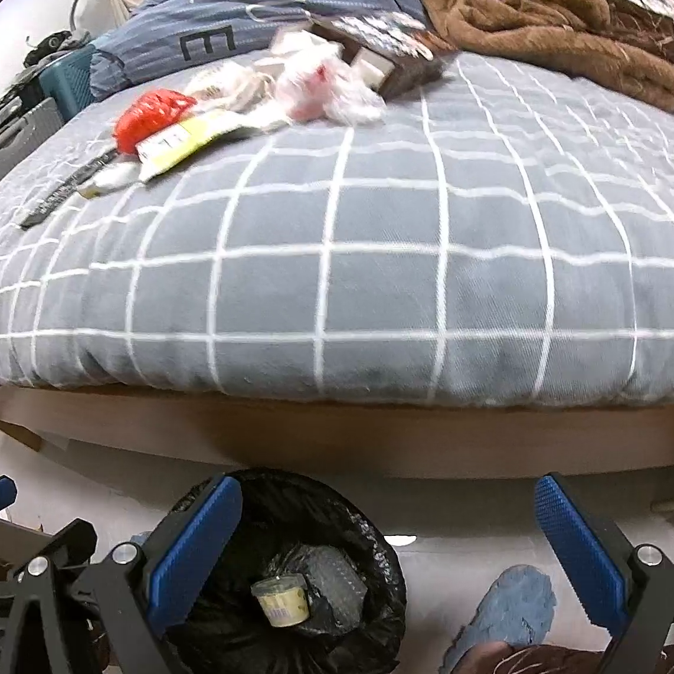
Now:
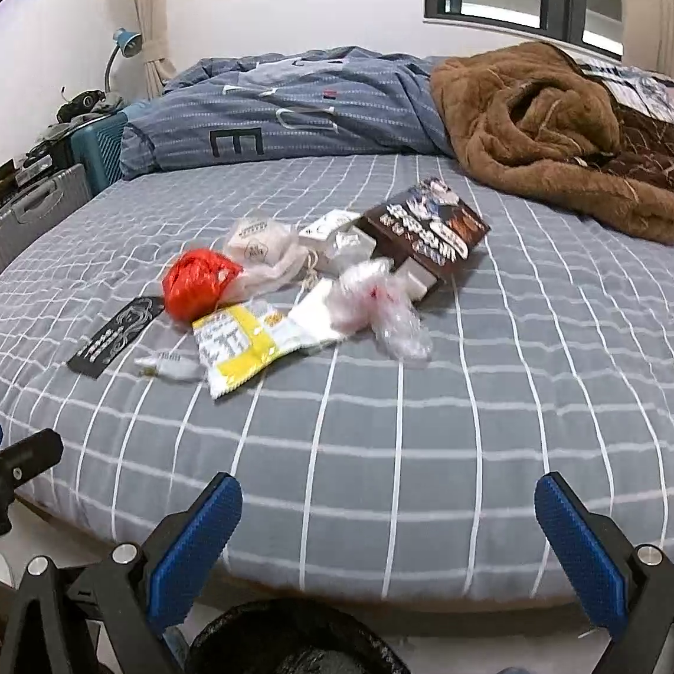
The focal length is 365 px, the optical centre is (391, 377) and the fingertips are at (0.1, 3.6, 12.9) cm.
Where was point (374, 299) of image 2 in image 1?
[321, 77]
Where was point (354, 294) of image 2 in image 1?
[300, 74]
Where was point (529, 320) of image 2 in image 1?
[506, 115]
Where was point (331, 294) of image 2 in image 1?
[280, 86]
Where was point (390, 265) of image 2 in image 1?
[340, 50]
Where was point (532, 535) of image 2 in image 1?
[525, 282]
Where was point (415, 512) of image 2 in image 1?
[354, 242]
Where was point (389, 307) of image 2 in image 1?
[338, 82]
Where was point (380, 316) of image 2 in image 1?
[329, 93]
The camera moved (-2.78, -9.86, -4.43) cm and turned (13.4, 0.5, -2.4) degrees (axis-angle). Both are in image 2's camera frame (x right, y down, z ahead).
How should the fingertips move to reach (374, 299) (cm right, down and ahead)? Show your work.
In image 1: (321, 77)
Lens distortion: too large to triangulate
Depth ≈ 26.5 cm
Right of the camera ≈ -1.3 cm
Down from the camera ≈ -5.8 cm
Offset = (right, down, depth) - fingertips = (-1.3, -5.8, 26.5) - (0.1, 3.6, 12.9) = (-1.4, -9.4, 13.6) cm
Between the fingers? no
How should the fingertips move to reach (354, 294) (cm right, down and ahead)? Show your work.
In image 1: (300, 74)
Lens distortion: too large to triangulate
Depth ≈ 26.0 cm
Right of the camera = (x - centre x) * depth / focal length = (354 - 391) * 26.0 / 365 = -2.6 cm
Down from the camera = (y - centre y) * depth / focal length = (294 - 377) * 26.0 / 365 = -5.9 cm
Offset = (right, down, depth) - fingertips = (-2.6, -5.9, 26.0) - (0.1, 3.6, 12.9) = (-2.7, -9.5, 13.1) cm
Between the fingers? no
